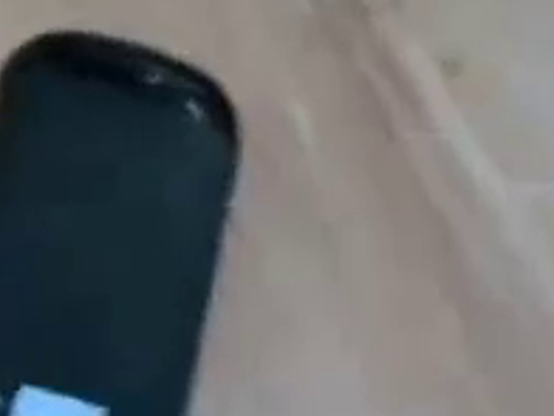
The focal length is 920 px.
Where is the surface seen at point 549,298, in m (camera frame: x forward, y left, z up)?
(0.174, -0.046, -0.016)

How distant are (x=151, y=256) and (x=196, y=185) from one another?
1.3 centimetres

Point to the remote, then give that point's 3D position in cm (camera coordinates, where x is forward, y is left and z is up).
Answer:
(66, 287), at (11.9, 2.8, -1.0)

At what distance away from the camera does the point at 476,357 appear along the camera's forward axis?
164 millimetres

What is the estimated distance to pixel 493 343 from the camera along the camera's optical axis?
0.547 feet

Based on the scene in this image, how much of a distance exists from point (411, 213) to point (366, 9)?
0.040 m

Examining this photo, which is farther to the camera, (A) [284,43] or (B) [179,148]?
(A) [284,43]

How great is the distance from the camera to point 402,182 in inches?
6.78

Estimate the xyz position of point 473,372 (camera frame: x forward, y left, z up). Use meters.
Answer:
(0.163, -0.032, -0.028)

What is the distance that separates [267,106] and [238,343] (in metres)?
0.044

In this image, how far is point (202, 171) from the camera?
0.133m

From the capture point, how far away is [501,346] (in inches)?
6.58

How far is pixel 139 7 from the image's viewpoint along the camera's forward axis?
0.167m

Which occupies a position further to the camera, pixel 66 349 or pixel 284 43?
pixel 284 43

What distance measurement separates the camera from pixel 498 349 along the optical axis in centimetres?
16.7

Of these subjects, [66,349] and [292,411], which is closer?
[66,349]

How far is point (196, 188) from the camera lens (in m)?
0.132

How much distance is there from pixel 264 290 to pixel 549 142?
0.064 metres
